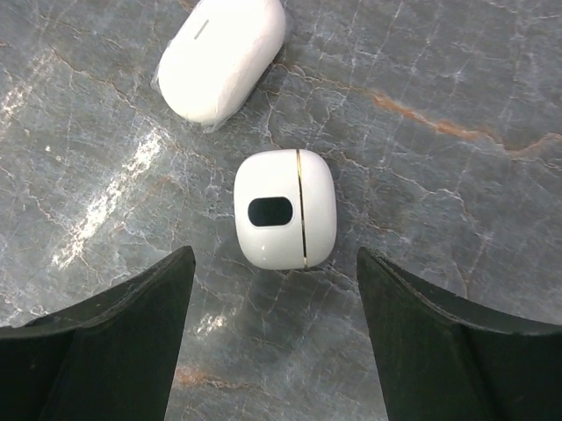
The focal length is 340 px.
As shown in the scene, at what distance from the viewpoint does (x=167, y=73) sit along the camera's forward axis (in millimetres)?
149

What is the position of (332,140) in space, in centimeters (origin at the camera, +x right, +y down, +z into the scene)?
(2.6, -3.4, 16.6)

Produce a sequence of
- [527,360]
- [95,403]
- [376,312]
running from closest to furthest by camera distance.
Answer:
[527,360]
[95,403]
[376,312]

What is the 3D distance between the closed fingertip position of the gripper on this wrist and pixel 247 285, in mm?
31

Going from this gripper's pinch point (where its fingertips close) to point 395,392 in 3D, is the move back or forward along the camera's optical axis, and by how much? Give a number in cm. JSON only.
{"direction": "back", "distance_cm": 4.6}

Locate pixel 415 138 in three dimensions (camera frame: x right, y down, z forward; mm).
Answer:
(66, -35, 165)

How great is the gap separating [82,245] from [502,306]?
0.212 metres

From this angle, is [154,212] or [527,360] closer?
[527,360]

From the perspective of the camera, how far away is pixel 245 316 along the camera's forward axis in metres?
0.172

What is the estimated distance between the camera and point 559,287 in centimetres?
16.6

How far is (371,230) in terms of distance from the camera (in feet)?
0.551

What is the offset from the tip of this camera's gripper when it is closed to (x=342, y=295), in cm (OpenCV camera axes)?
(3.3, 2.1, 2.1)

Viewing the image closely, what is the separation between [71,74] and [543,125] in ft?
0.759

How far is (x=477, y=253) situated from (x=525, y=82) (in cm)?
8.5

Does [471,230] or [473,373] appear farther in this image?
[471,230]

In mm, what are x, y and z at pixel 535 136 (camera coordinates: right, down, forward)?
(123, -36, 163)

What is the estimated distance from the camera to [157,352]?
0.106m

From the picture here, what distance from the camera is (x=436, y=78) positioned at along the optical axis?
16.3 cm

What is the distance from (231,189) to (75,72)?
0.097 m

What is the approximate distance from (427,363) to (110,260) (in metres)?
0.152

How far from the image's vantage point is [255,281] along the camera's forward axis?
171 mm

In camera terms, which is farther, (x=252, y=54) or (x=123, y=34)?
(x=123, y=34)

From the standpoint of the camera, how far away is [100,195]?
0.171 meters

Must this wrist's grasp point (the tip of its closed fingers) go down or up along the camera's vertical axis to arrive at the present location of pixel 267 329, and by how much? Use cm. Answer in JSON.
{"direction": "down", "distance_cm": 3.9}

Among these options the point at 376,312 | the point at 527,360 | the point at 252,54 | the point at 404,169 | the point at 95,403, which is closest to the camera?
the point at 527,360

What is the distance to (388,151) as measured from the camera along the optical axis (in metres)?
0.166

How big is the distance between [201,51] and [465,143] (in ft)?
0.424
